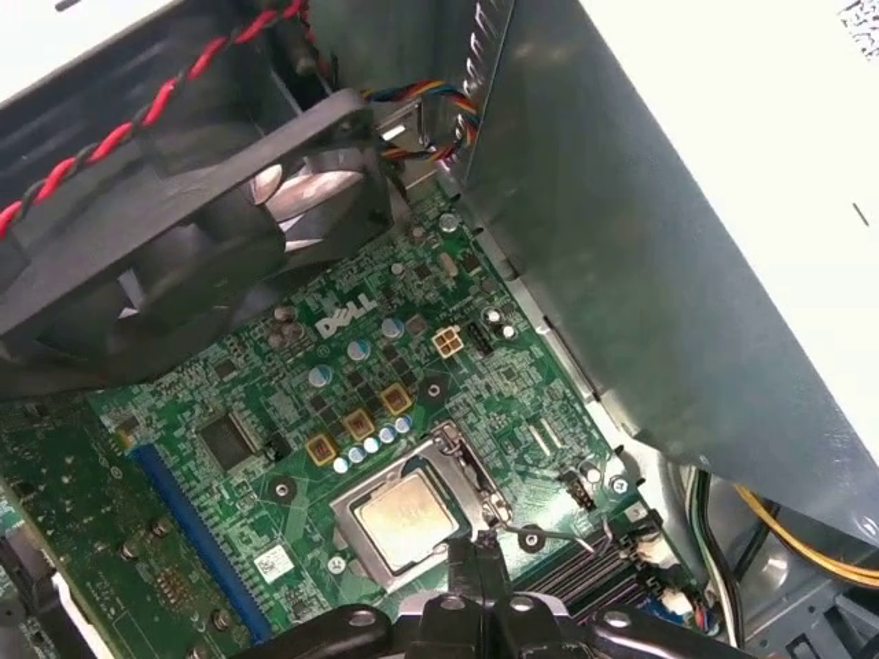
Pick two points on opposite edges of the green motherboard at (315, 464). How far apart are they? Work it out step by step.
Actual size ≈ 18.2 cm
Opposite edges: (73, 587), (547, 348)
Size in pixels = sqrt((547 - 73)^2 + (587 - 348)^2) = 531 px
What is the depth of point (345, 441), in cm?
22.7
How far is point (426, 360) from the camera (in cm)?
23.0
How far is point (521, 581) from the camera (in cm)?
22.9
